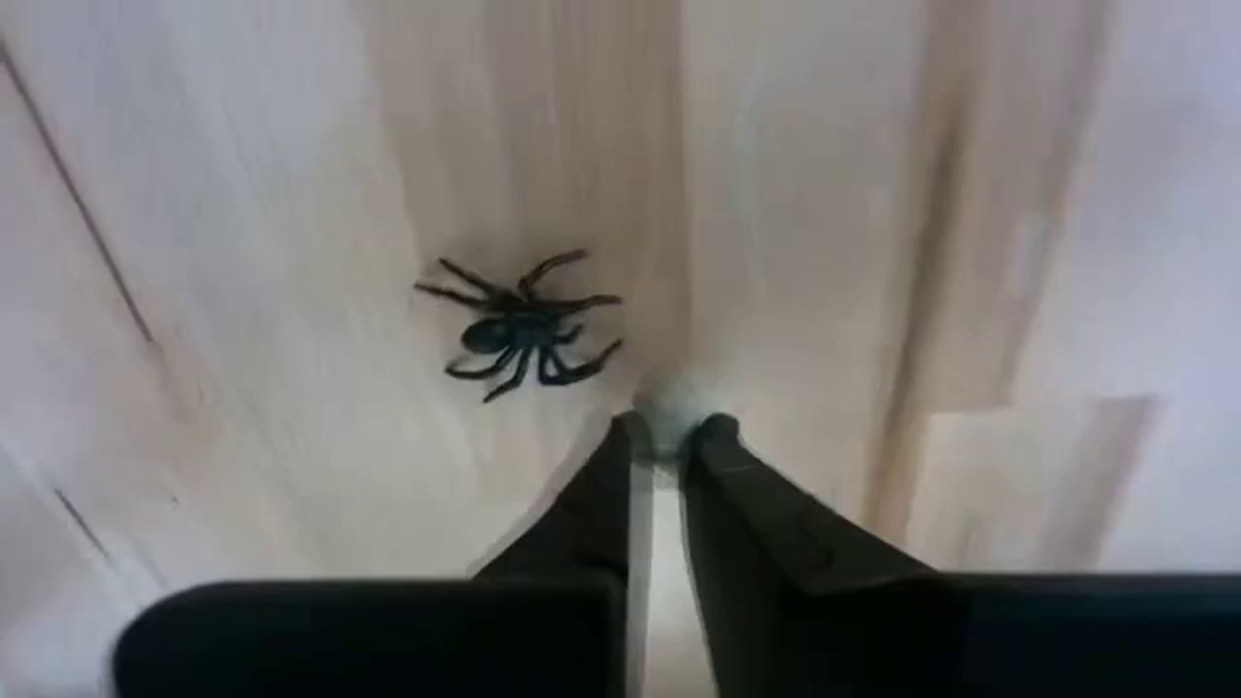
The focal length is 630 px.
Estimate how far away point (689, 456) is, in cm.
9.5
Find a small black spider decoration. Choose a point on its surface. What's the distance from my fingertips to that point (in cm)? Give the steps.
Where the fingertips would meet: at (678, 451), depth: about 10.9 cm
Small black spider decoration: at (518, 330), depth: about 10.5 cm
Forward = object depth - fingertip depth = 10.5 - 10.9 = -0.4 cm
Right of the fingertips: about -2.7 cm
Down from the fingertips: about -2.1 cm
Distance = sqrt(forward^2 + right^2 + down^2) = sqrt((-0.4)^2 + (-2.7)^2 + (-2.1)^2) = 3.4 cm
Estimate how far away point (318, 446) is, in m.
0.116
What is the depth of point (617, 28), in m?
0.083
